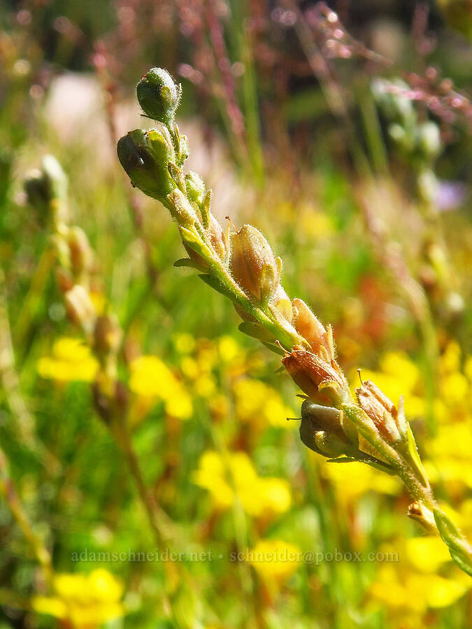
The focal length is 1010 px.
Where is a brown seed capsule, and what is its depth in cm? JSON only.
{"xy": [253, 263], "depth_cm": 7.4}
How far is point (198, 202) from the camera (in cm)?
7.4
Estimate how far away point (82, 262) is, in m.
0.128
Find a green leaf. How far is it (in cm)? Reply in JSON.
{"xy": [416, 457], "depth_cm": 7.2}
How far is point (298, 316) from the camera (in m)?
0.075
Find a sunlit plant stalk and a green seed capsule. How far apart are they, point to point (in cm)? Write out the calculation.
Sunlit plant stalk: at (98, 344), depth: about 12.1 cm
Green seed capsule: at (147, 161), depth: about 7.3 cm
Gap across the image: about 1.8 cm
Depth gap = 12.1 - 7.3 = 4.8 cm
Straight-line distance = sqrt(gap across the image^2 + depth gap^2) = sqrt(1.8^2 + 4.8^2) = 5.1 cm
